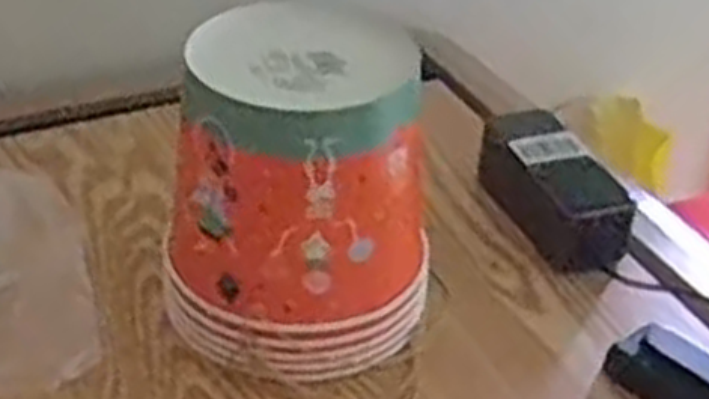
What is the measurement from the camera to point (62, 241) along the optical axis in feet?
2.38

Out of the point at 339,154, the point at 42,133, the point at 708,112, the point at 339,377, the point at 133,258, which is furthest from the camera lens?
the point at 708,112

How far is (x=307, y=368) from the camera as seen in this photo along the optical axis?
2.219 feet

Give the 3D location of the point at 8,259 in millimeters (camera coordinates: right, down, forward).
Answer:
(-208, 36, 706)

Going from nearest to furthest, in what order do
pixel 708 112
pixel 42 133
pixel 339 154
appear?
pixel 339 154 < pixel 42 133 < pixel 708 112

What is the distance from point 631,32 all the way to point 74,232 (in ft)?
2.57

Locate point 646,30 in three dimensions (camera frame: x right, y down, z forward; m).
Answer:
(0.316, -0.181, 1.324)

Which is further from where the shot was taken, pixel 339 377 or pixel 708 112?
pixel 708 112

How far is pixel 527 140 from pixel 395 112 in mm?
192

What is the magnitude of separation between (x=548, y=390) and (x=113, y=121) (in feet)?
1.36

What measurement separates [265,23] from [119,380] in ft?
0.74

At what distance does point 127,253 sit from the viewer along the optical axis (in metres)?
0.77

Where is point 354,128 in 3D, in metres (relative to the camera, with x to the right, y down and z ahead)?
(0.000, -0.037, 0.627)

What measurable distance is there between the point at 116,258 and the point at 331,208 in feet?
0.63

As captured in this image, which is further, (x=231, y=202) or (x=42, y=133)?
(x=42, y=133)

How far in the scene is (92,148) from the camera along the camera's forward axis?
88.0 cm

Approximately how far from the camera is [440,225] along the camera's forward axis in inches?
32.04

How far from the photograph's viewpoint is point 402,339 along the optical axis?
27.60 inches

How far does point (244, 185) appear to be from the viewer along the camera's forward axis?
0.64 meters

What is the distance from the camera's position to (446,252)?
0.79m

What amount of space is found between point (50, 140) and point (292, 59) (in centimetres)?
27.2

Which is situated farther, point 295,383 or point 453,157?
point 453,157

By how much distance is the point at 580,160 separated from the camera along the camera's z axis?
808 millimetres
